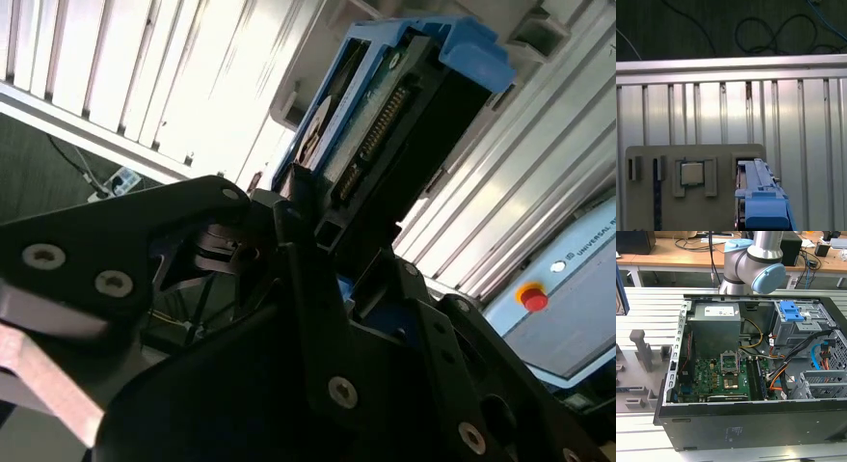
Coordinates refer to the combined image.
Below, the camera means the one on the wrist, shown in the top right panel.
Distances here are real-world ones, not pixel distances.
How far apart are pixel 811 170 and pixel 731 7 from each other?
1079 millimetres

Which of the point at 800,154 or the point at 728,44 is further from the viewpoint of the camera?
the point at 728,44

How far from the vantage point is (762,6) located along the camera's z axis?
4.391 feet

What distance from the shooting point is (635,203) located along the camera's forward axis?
0.425 m

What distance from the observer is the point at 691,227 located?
1.376 feet

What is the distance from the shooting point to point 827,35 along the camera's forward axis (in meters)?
1.322

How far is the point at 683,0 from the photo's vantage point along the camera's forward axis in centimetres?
135.1

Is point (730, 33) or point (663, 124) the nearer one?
point (663, 124)

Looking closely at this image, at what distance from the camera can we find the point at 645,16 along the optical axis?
4.434 ft

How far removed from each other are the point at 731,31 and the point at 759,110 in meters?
0.961

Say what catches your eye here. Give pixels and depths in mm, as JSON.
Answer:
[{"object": "processor chip", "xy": [691, 174], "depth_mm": 419}, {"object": "tray", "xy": [642, 208], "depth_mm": 424}]

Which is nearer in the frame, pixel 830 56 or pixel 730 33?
pixel 830 56

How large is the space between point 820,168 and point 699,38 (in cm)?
103.5

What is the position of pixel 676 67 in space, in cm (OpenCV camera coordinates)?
(-8.4, -7.4, 45.4)

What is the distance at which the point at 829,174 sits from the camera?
1.422 feet

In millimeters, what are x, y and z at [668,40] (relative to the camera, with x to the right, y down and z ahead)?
(-281, -336, 1337)

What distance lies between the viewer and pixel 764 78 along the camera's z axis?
1.474 ft

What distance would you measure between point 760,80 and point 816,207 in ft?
0.702
